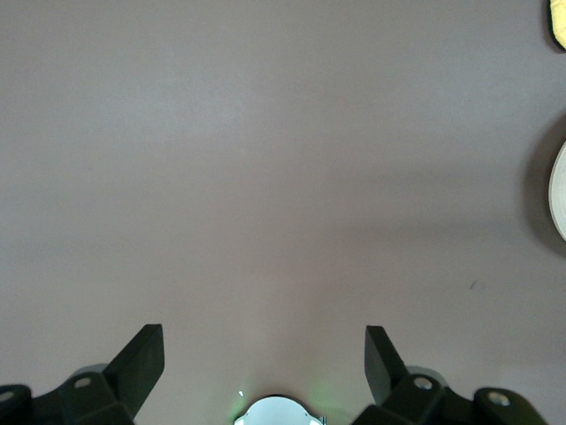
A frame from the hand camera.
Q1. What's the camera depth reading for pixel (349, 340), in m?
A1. ~0.683 m.

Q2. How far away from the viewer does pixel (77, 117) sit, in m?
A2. ~0.609 m.

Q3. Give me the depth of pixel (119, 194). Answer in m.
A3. ~0.638 m.

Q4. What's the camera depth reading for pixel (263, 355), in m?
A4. ~0.701 m.

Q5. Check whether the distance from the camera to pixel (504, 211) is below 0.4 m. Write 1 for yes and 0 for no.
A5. 0

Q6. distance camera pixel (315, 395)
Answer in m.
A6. ~0.717 m.

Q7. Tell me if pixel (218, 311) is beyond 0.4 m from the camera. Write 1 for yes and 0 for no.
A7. 1

